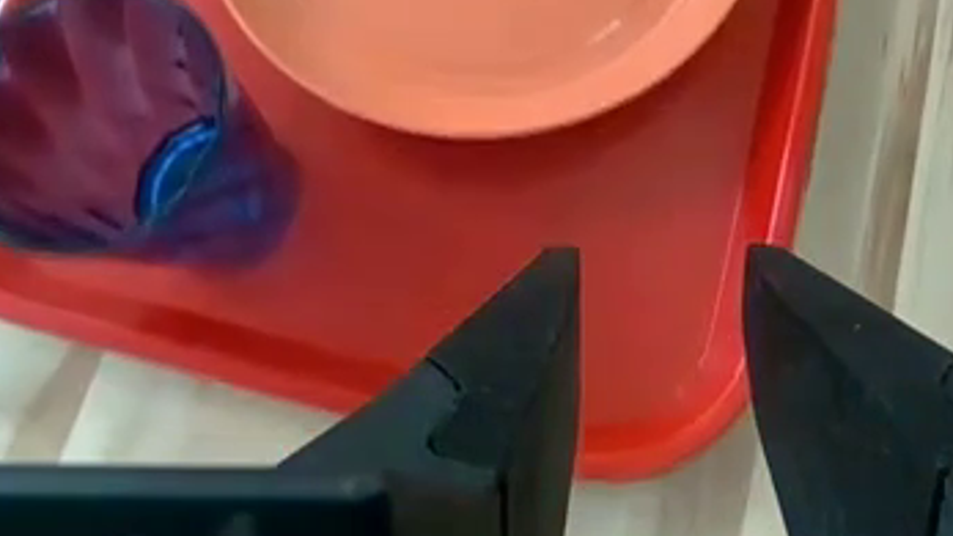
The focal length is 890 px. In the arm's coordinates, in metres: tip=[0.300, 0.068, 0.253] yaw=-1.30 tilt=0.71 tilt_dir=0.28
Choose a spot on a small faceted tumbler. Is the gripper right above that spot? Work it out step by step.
Small faceted tumbler: pixel (111, 155)
Spot straight below the gripper: (631, 415)
Offset right in the picture ≈ -0.207 m
Offset up in the picture ≈ 0.099 m
Picture right, in the arm's axes = (cos(yaw), sin(yaw)) = (cos(-1.30), sin(-1.30)) = (0.267, -0.964)
Picture up, in the arm's axes = (-sin(yaw), cos(yaw)) = (0.964, 0.267)
Move = offset right × picture right + offset up × picture up = -0.207 × (0.267, -0.964) + 0.099 × (0.964, 0.267) = (0.040, 0.226) m
Target = tip + move = (0.300, 0.068) + (0.040, 0.226) = (0.340, 0.294) m
Distance to move = √(0.040² + 0.226²) = 0.230 m
Lined up (within 0.02 m)? 0.230 ≥ 0.02, so no
